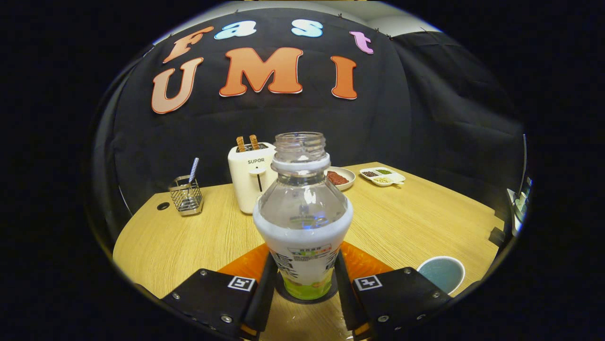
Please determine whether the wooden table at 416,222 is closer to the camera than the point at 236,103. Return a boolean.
true
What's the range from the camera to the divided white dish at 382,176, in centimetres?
49.8
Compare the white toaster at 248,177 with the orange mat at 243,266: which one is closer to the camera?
orange mat
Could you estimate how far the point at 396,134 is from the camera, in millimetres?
813
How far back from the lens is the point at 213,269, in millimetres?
162
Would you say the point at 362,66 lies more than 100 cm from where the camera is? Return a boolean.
false
